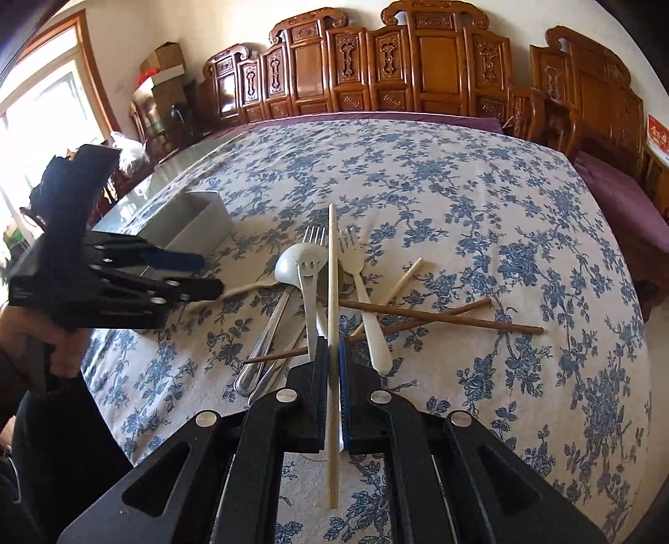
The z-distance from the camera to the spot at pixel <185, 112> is 1.40 m.
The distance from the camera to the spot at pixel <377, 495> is 0.12 m.
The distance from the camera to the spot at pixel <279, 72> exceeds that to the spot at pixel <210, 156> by 0.50 m.
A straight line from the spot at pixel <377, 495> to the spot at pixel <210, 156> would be 0.85 m long.
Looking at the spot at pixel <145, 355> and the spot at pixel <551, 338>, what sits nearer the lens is the spot at pixel <551, 338>.
